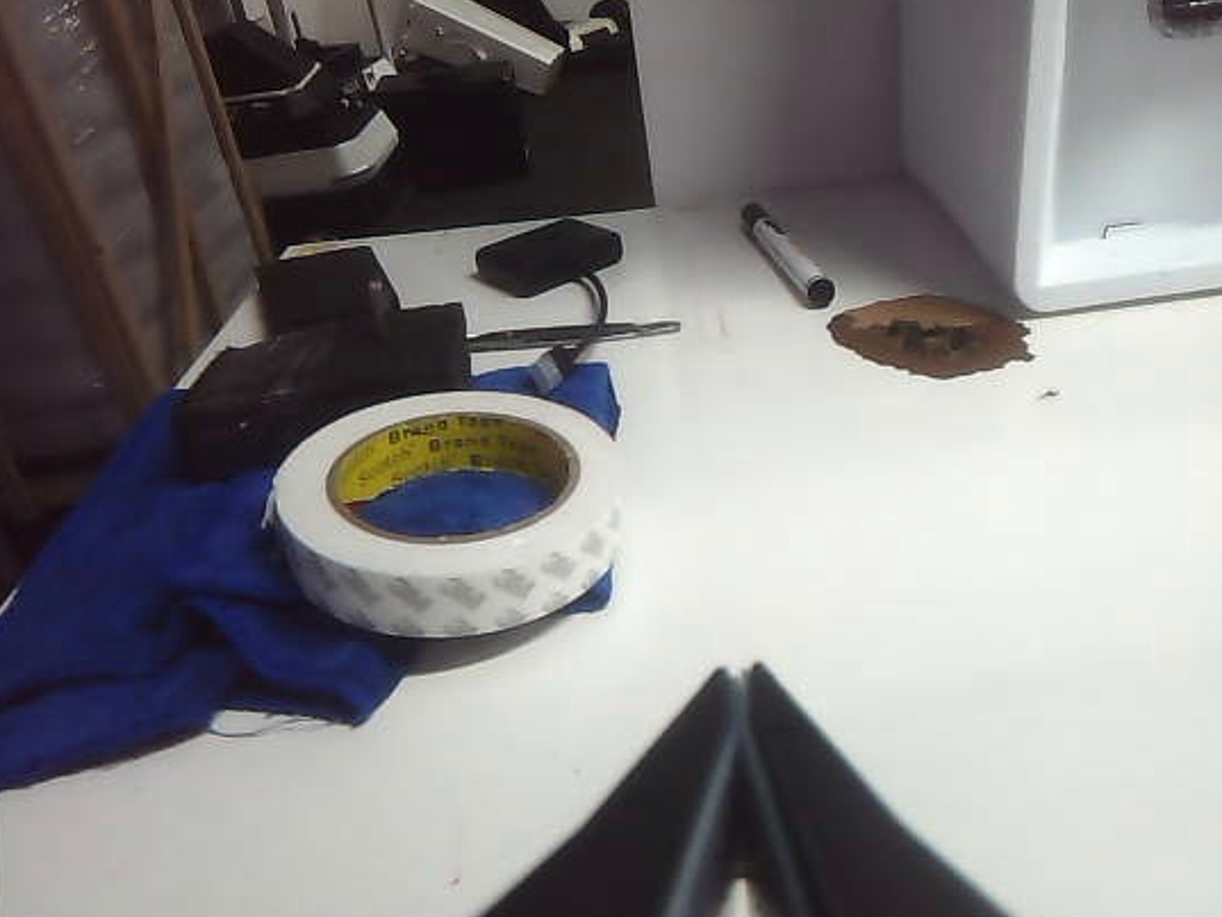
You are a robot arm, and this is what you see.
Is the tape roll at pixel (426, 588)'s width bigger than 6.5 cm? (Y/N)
Y
